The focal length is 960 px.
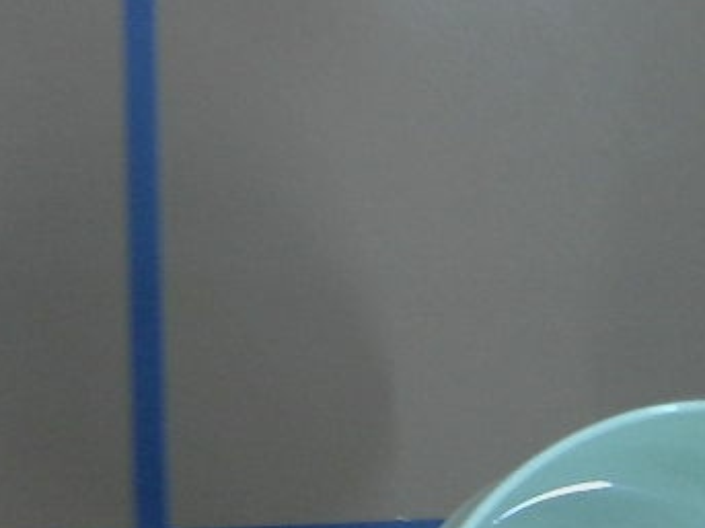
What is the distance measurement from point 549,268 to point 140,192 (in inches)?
4.97

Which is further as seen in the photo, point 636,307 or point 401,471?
point 636,307

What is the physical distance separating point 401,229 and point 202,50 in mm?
81

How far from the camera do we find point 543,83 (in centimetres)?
30.7

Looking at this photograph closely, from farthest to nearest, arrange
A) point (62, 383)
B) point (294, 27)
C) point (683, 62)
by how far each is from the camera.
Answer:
1. point (683, 62)
2. point (294, 27)
3. point (62, 383)

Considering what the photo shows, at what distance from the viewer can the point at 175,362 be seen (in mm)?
270

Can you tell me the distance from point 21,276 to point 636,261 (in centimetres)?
18.6

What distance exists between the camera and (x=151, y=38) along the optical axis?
0.28 m

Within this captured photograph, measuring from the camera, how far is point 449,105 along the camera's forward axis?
29.9 cm

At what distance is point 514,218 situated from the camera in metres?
0.30

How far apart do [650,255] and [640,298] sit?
0.047ft

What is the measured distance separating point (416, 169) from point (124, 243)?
0.297 ft

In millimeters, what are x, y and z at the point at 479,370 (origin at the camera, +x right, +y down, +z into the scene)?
(38, 32, 288)

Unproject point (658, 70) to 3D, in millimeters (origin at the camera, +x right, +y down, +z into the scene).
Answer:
(99, -63, 316)

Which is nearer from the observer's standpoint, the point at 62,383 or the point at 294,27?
the point at 62,383

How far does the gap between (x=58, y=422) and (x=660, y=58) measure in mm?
220

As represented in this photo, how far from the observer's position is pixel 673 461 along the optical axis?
0.21m

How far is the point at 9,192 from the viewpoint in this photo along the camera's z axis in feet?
0.88

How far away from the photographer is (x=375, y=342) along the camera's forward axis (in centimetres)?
28.3

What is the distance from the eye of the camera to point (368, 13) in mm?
298

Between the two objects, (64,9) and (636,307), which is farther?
(636,307)

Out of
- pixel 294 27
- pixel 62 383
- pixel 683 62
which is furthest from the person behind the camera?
pixel 683 62

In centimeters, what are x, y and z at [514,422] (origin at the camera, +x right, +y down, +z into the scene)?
(4.8, 4.7, 28.8)
